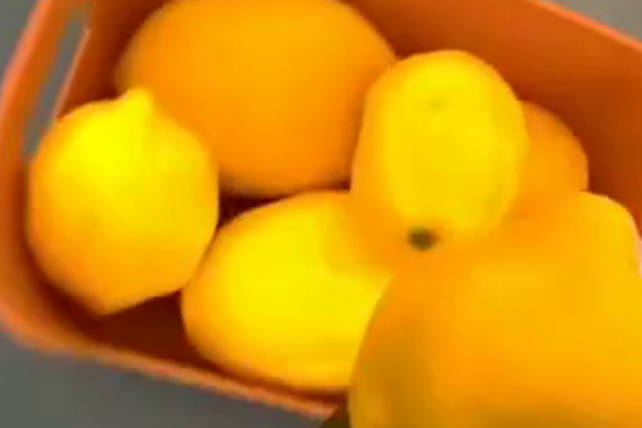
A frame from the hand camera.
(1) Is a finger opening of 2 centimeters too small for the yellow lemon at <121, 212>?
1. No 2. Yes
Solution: 2. Yes
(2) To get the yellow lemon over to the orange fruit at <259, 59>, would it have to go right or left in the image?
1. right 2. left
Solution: 1. right
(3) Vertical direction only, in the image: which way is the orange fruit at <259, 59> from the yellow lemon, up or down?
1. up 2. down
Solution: 1. up
